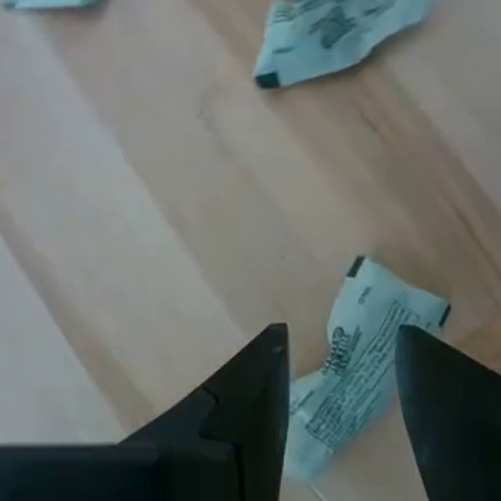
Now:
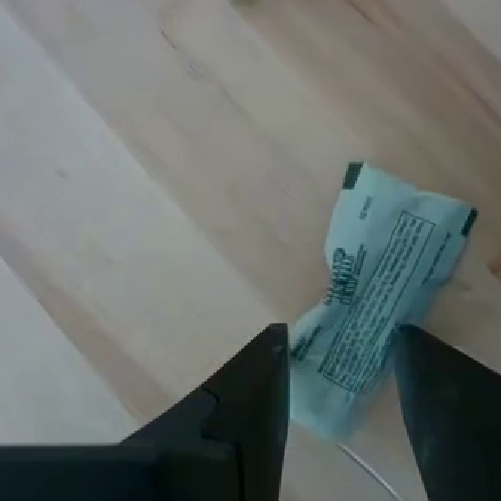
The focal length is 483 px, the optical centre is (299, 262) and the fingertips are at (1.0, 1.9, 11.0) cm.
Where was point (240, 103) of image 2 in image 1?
[261, 186]
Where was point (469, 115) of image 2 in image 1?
[452, 228]
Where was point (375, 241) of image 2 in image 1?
[369, 324]
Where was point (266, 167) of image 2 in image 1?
[281, 246]
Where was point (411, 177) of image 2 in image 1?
[402, 274]
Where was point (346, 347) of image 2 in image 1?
[332, 410]
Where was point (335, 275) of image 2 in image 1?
[333, 349]
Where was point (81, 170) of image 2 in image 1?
[111, 220]
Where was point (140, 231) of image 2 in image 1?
[159, 283]
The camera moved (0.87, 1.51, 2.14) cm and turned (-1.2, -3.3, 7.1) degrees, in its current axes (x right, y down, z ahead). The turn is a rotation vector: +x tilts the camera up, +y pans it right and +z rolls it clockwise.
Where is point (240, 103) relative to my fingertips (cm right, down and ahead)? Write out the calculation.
Match in image 1: (261, 186)
Lens distortion: small
Without the rotation = (261, 186) rotated by (1.2, 3.3, -7.1) degrees = (279, 179)
Disparity in y = 179 − 103 = 76 px
Pixels from centre = 179 − 262 = -83 px
Depth = (focal length × move down − pixels from centre × move ahead) / disparity = (483 × 1.51 − (-83) × 2.14) / 76 = (729.33 − (-177.62)) / 76 = 906.95 / 76 = 11.9 cm
Right of the camera = (x − centre x) × depth / focal length = (240 − 299) × 11.9 / 483 = -1.5 cm
Down from the camera = (y − centre y) × depth / focal length = (103 − 262) × 11.9 / 483 = -3.9 cm
Offset = (right, down, depth) − fingertips = (-1.5, -3.9, 11.9) − (1.0, 1.9, 11.0) = (-2.5, -5.8, 0.9) cm
Would the fingertips close on that exact spot? no
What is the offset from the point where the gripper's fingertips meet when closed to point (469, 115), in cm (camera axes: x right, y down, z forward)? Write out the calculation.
Match in image 1: (452, 228)
Lens distortion: small
Without the rotation = (452, 228) rotated by (1.2, 3.3, -7.1) degrees = (477, 196)
Disparity in y = 196 − 115 = 81 px
Pixels from centre = 196 − 262 = -66 px
Depth = (focal length × move down − pixels from centre × move ahead) / disparity = (483 × 1.51 − (-66) × 2.14) / 81 = (729.33 − (-141.24)) / 81 = 870.57 / 81 = 10.7 cm
Right of the camera = (x − centre x) × depth / focal length = (469 − 299) × 10.7 / 483 = 3.8 cm
Down from the camera = (y − centre y) × depth / focal length = (115 − 262) × 10.7 / 483 = -3.3 cm
Offset = (right, down, depth) − fingertips = (3.8, -3.3, 10.7) − (1.0, 1.9, 11.0) = (2.8, -5.2, -0.3) cm
Would the fingertips close on that exact spot? no
